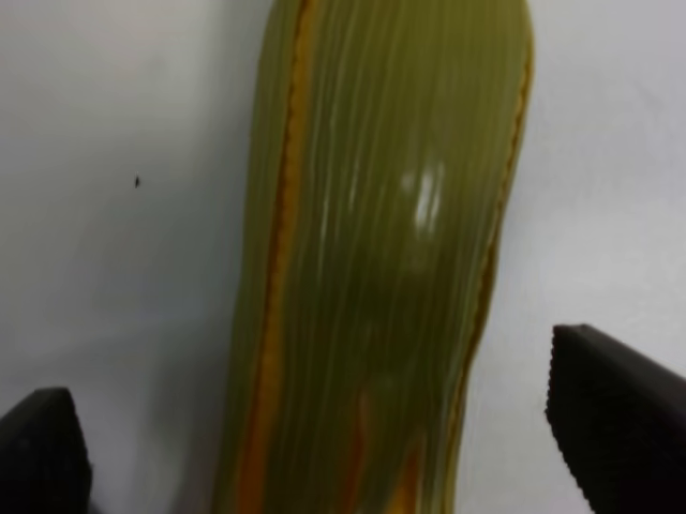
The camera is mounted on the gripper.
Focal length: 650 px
<question>Give the 3D distance separating the spot at 650,129 and the spot at 154,50. Give it in m. Digits only.</question>
<answer>0.111</answer>
<question>depth from camera for the spot at 521,377
Give it in m. Digits only.</question>
<answer>0.158</answer>
<question>How far off is the spot at 65,253 from whoever took this picture in m? Digits only.</question>
<answer>0.149</answer>
<question>what is distance of the spot at 154,50 to the camera
Give it in m. Digits only.</question>
<answer>0.142</answer>
<question>Tell me if the spot at 584,164 is beyond 0.2 metres from the camera.</question>
<answer>No</answer>
